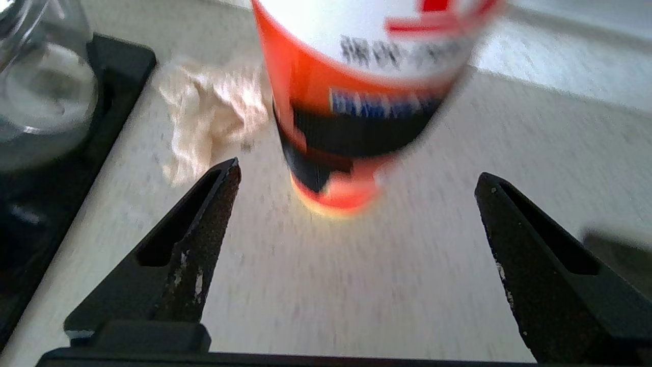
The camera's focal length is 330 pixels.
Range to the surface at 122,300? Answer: About 2.5 in.
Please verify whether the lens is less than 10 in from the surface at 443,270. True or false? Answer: true
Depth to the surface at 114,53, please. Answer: Roughly 8.3 in.
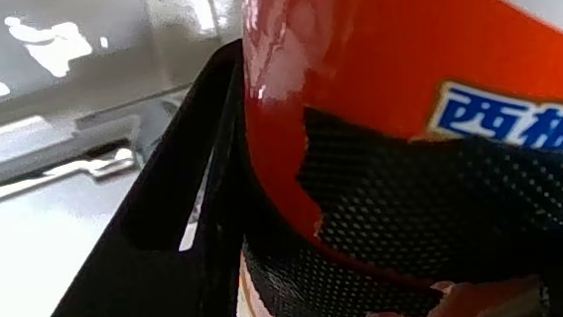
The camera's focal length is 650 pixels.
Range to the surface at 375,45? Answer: About 2.4 in.
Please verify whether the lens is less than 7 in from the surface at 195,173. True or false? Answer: true
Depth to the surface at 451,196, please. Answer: Roughly 2.9 in.
